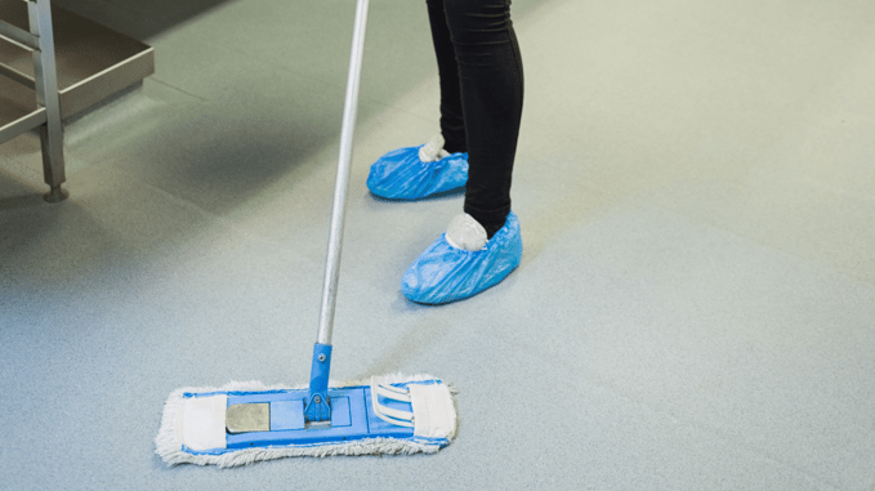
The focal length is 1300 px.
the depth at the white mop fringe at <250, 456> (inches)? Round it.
78in.
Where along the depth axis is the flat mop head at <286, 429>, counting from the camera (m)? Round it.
1.99m.
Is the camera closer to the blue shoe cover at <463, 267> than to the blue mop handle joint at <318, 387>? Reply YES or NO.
NO.
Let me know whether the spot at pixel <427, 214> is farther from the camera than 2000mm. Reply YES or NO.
YES.
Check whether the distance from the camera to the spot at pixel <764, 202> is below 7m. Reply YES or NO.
YES.
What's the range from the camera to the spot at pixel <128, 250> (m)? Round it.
2.40m.
